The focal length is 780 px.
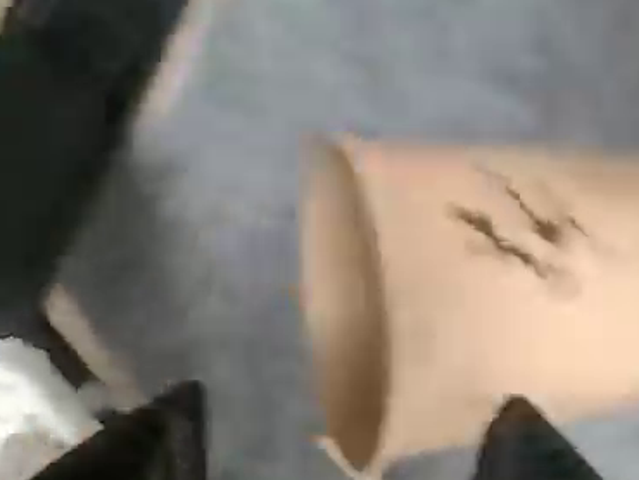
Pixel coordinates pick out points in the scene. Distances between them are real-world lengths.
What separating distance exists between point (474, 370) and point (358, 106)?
72 mm

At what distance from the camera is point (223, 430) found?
226mm

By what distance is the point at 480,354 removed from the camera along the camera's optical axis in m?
0.155

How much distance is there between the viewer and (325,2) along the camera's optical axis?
0.184m

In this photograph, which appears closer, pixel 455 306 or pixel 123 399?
pixel 455 306

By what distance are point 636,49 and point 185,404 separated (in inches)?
5.49

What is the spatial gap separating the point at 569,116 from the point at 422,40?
42mm

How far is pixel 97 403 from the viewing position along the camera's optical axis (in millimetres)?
218

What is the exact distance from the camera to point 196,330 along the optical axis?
21.2cm

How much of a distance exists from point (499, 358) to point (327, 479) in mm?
98

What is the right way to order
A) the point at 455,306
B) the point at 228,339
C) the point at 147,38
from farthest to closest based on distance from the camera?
the point at 228,339, the point at 147,38, the point at 455,306

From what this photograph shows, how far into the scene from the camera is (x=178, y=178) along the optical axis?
0.196 m

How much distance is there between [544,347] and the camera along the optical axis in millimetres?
160

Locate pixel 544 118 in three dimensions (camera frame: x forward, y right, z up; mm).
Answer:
(198, 55, 30)

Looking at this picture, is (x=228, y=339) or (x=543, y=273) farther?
(x=228, y=339)

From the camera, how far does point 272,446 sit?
0.228 meters

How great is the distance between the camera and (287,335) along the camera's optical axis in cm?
21.5

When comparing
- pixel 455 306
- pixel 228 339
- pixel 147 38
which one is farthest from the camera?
pixel 228 339

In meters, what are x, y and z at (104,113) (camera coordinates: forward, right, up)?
(0.188, -0.052, 0.031)

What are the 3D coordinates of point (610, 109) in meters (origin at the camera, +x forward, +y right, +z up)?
(0.199, 0.071, 0.032)

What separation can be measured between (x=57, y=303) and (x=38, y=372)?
2.1 centimetres

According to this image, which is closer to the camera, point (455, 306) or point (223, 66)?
point (455, 306)

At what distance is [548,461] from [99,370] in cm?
13.8
